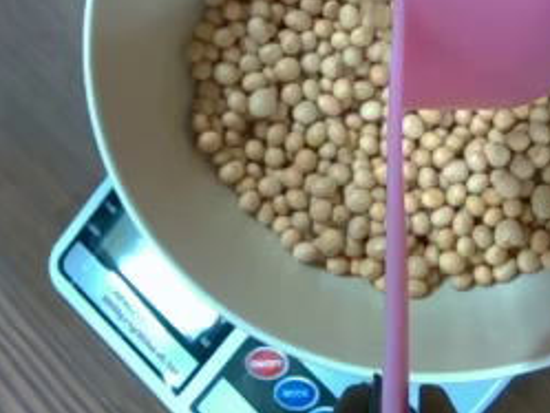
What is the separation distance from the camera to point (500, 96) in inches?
4.71

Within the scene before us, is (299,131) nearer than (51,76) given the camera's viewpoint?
Yes

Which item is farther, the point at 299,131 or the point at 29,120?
the point at 29,120

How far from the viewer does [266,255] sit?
0.655ft

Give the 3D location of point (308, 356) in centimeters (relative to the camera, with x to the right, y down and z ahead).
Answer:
(0.8, 3.2, 15.9)

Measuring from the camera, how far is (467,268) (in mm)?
199

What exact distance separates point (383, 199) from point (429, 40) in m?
0.090

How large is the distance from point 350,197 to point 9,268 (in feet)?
0.532

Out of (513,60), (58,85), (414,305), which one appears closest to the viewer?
(513,60)

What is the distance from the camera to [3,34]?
0.317 metres

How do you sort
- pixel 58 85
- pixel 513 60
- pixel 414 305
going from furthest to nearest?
pixel 58 85, pixel 414 305, pixel 513 60

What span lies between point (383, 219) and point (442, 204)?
17 millimetres

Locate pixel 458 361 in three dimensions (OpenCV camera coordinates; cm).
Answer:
(4.0, 3.4, 15.4)

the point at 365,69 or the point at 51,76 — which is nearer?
the point at 365,69

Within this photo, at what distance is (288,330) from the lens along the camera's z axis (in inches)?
6.55

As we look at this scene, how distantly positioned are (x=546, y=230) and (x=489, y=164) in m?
0.025

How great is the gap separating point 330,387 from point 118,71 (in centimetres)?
12.1

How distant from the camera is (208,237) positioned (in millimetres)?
188

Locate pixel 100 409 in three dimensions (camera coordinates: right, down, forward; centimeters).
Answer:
(-6.3, 7.5, 28.6)

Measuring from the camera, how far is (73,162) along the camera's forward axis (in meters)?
0.301

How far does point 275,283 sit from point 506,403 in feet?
0.348

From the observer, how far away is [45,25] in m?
0.311

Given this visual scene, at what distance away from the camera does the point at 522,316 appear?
173 millimetres
